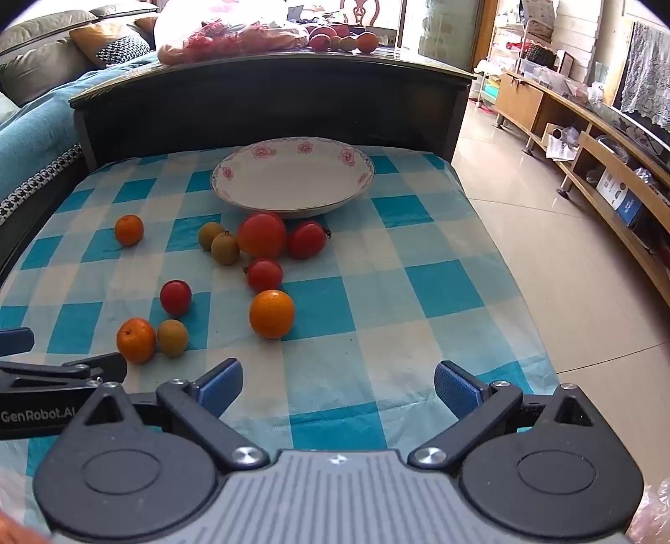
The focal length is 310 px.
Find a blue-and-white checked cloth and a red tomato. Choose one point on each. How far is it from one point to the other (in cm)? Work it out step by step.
Blue-and-white checked cloth: at (410, 286), depth ≈ 25.8 cm
Red tomato: at (308, 239), depth ≈ 26.6 cm
Gap across the image ≈ 9.6 cm
Depth gap = 26.6 − 25.8 = 0.8 cm
Straight-line distance = √(gap across the image² + depth gap²) = √(9.6² + 0.8²) = 9.6 cm
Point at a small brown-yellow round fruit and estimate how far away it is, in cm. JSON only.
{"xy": [173, 335], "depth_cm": 19.7}
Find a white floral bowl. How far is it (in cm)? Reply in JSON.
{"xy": [294, 178], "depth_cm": 35.6}
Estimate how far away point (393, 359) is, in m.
0.213
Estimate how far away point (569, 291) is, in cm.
65.9
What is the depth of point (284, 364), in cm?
20.8
